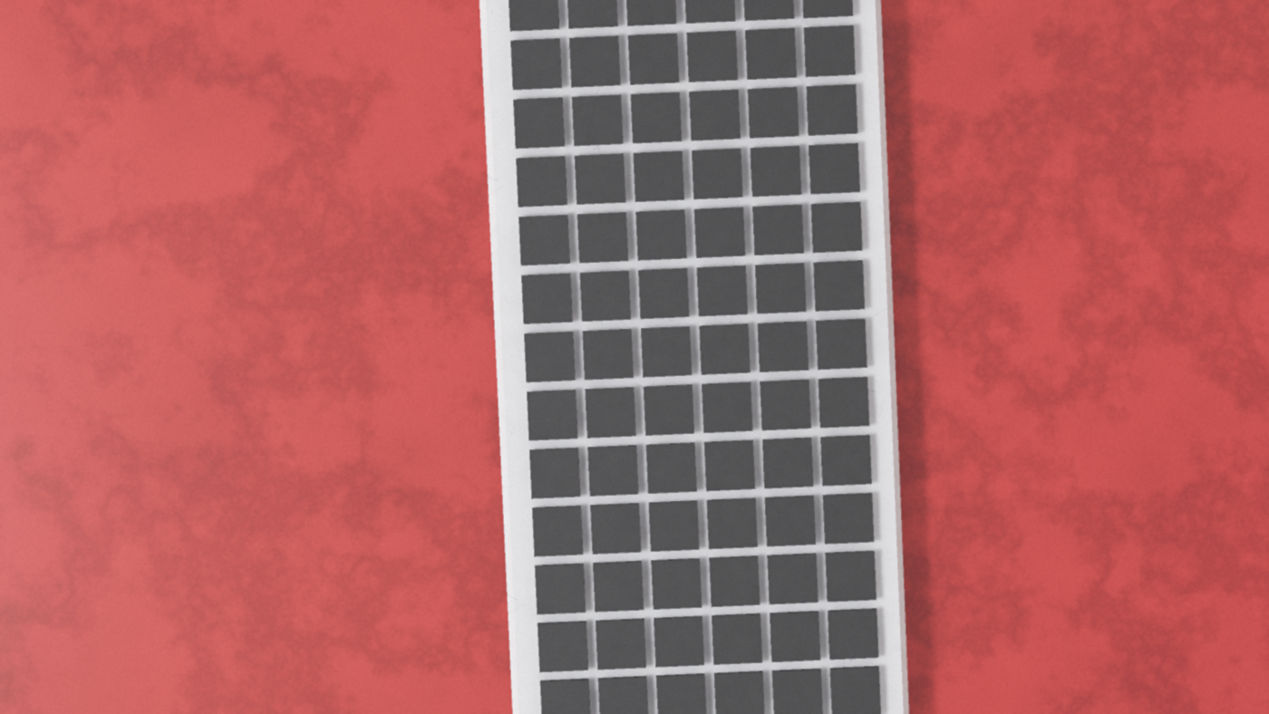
If you stretched a string from point (x=360, y=628) straight to point (x=323, y=578), how long would it be? Use centimeters. 2.1cm.
Give me the direct distance from point (x=1100, y=698) to point (x=840, y=144). Use centimeters. 20.4cm.
How far off is point (x=360, y=628) from whoever took this picture? Use centimeters. 90.9cm.
Quick one: depth of point (x=840, y=144)? Use centimeters. 88.4cm.
How far back from the lens is point (x=1100, y=698)? Use centimeters. 91.0cm.
Depth reading at point (x=323, y=578)? Use centimeters. 90.9cm.
